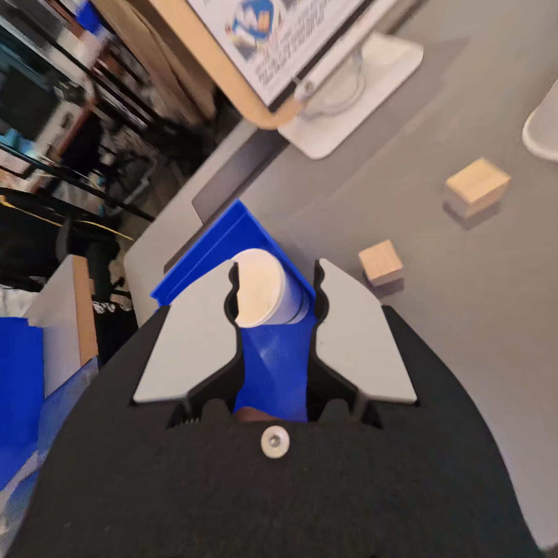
which is deeper point (x=162, y=69) or the blue bin near (x=217, y=241)
Format: JSON
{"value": "point (x=162, y=69)"}
Depth of point (x=46, y=26) from the viewer? Answer in centimetres. Format: JSON
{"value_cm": 107.5}
What's the distance between the blue bin near (x=217, y=241) and point (x=114, y=175)? Answer in centimetres. Format: JSON
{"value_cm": 276.4}
Which of these is closer to the viewer: point (x=30, y=162) or point (x=141, y=73)? Format: JSON
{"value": "point (x=30, y=162)"}
How far into the scene is point (x=114, y=175), counting from the camera? Answer in centimetres. Format: JSON
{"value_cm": 239.4}
